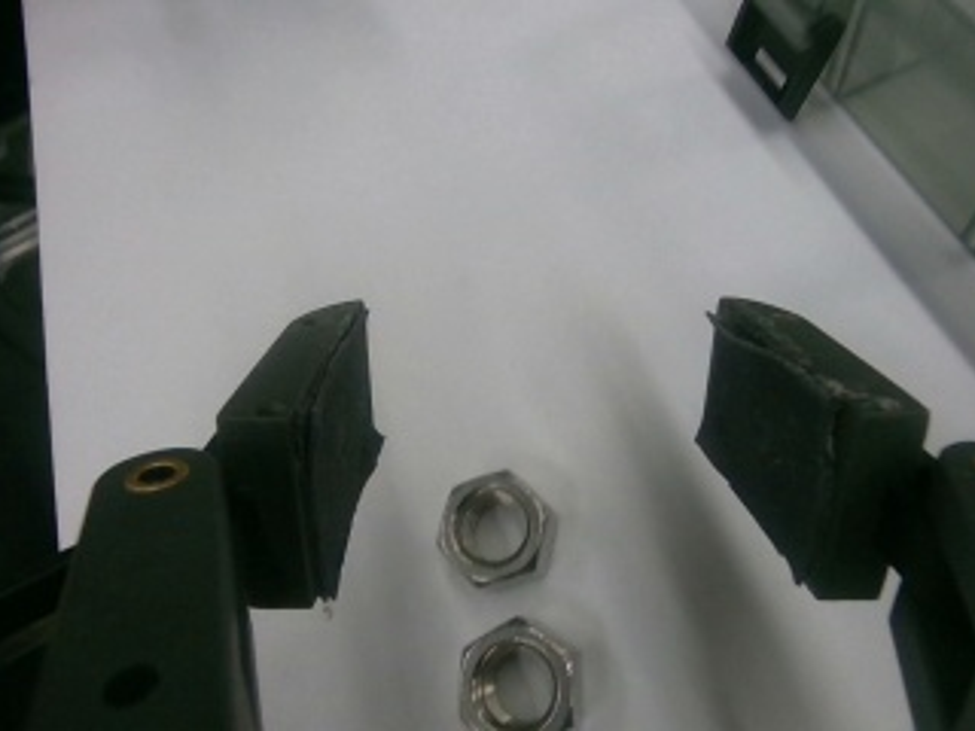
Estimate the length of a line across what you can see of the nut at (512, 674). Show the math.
Actual span ≈ 2.0 cm
Edge pixels: (464, 674), (577, 674)
Apparent span = 577 - 464 = 113 px
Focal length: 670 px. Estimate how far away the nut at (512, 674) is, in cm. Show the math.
Distance from the camera = focal length · actual span / apparent span = 670 · 2.0 / 113 = 11.9 cm
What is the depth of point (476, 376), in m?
0.151
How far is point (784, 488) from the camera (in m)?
0.083
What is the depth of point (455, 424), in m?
0.147
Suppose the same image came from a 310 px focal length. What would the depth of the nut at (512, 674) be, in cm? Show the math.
Distance from the camera = focal length · actual span / apparent span = 310 · 2.0 / 113 = 5.5 cm
